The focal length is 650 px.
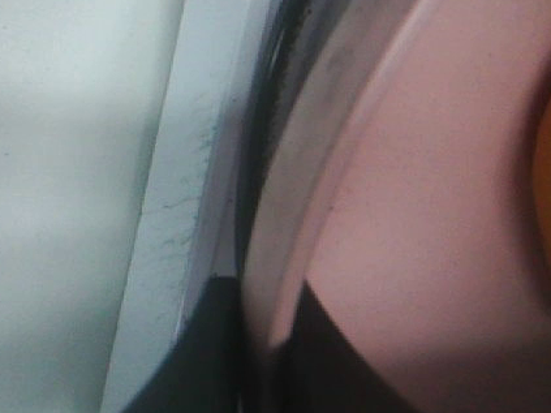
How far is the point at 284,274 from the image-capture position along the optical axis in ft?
0.30

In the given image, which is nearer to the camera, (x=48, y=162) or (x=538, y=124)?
(x=538, y=124)

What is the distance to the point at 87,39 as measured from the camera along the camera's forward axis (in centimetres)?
17.4

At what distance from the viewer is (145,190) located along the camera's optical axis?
180 millimetres

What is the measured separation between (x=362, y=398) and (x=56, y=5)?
0.13 metres

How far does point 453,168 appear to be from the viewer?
0.13m

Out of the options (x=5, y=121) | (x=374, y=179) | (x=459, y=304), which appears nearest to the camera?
(x=374, y=179)

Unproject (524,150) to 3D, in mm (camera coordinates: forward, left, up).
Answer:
(136, -51, 12)

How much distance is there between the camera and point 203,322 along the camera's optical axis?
9.7cm

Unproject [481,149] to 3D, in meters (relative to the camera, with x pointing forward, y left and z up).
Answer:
(0.131, -0.040, 0.011)

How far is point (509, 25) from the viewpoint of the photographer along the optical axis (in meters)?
0.12

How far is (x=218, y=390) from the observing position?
0.08 metres

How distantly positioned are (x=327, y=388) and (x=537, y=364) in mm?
93

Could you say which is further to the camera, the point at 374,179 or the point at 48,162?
the point at 48,162

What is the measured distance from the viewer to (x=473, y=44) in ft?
0.39

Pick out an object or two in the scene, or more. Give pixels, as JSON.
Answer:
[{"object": "glass turntable", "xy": [274, 124]}]

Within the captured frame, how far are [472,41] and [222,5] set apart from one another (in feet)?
0.21

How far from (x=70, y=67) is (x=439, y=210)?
10.5 centimetres
